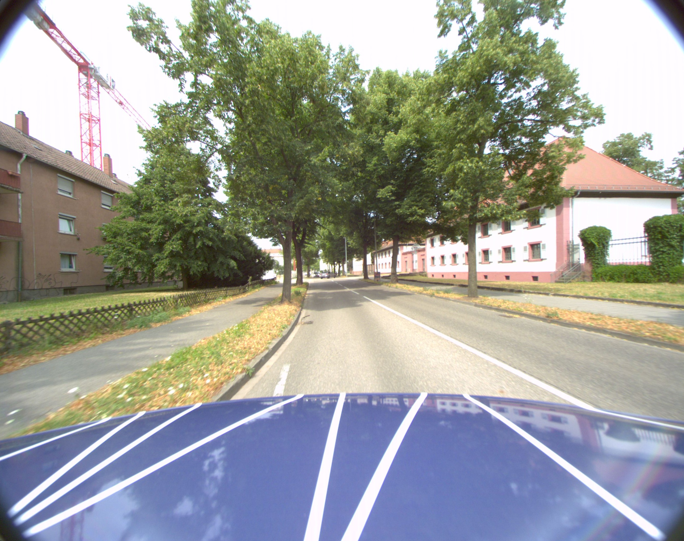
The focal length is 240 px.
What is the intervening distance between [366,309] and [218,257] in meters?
14.4

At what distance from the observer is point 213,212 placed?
8.56 metres

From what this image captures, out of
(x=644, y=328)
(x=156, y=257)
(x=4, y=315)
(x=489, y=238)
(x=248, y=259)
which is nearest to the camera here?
(x=644, y=328)

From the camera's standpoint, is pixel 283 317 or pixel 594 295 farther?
pixel 594 295

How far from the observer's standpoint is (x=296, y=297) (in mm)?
14590

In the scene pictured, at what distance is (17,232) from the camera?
13.6 metres

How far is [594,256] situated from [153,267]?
31.5 meters

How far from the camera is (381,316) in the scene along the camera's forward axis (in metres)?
9.37

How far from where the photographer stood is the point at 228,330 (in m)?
6.97

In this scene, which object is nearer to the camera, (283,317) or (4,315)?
(283,317)

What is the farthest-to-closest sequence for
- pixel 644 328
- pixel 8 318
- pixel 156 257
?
pixel 156 257 → pixel 8 318 → pixel 644 328

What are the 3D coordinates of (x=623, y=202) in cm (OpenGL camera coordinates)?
(2266, 572, -1945)

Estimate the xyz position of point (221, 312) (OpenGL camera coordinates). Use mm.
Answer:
(-5110, -1625, -10038)

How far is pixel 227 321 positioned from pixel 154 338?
2.15 m

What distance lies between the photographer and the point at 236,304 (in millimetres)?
12106

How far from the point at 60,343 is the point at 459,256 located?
115 feet

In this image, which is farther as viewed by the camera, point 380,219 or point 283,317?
point 380,219

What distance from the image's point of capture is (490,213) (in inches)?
396

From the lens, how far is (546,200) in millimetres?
11436

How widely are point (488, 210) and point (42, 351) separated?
46.0ft

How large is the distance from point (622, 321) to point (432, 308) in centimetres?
561

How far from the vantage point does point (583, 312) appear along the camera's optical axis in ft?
27.0

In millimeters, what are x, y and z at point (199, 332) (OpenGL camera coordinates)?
(-4030, -1666, -6753)
